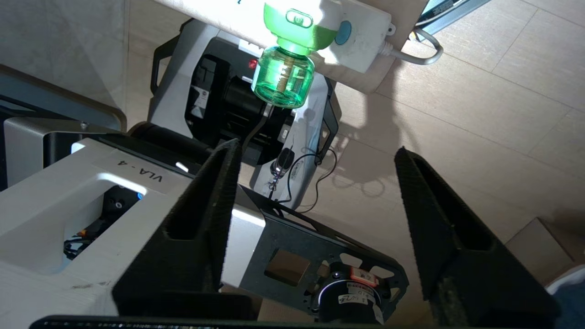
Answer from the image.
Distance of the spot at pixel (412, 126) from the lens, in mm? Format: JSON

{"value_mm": 1161}

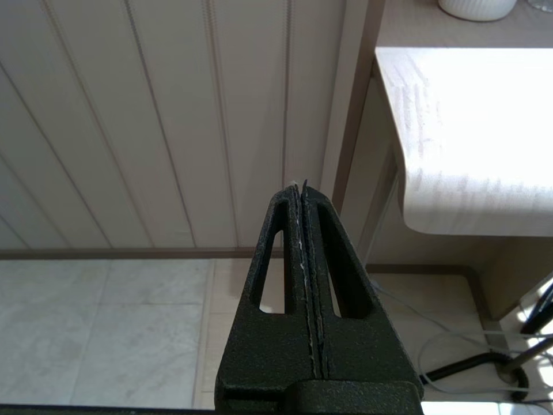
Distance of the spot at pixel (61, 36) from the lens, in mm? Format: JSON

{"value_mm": 578}

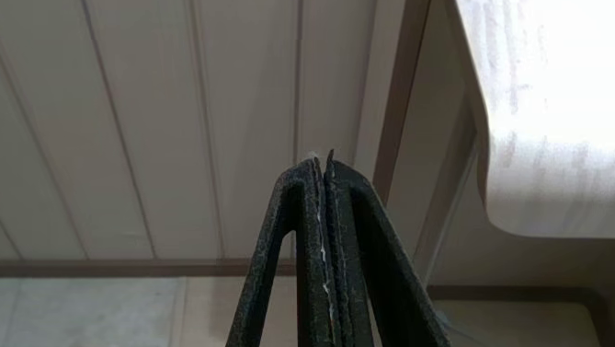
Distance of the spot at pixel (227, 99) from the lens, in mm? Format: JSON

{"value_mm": 753}

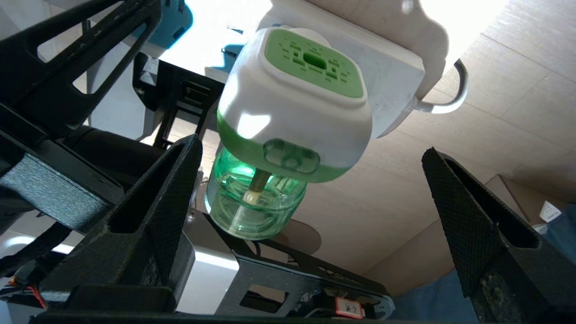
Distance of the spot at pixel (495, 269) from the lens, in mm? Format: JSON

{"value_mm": 78}

